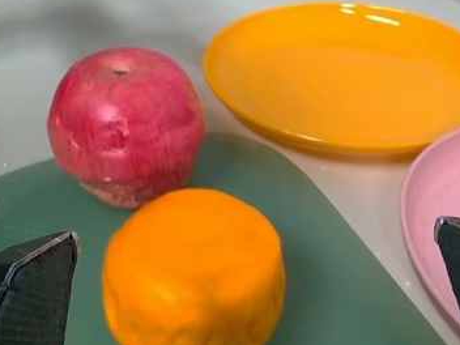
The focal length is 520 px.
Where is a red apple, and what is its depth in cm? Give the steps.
Position in the image: (127, 116)
Opposite edges: (55, 157), (196, 94)
Apparent span = sqrt((196 - 55)^2 + (157 - 94)^2) = 154 px
Real span: about 7.4 cm
Depth = focal length * real span / apparent span = 520 * 7.4 / 154 = 25.0 cm
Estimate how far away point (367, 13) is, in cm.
42.3
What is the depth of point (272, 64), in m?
0.40
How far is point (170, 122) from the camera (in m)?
0.23
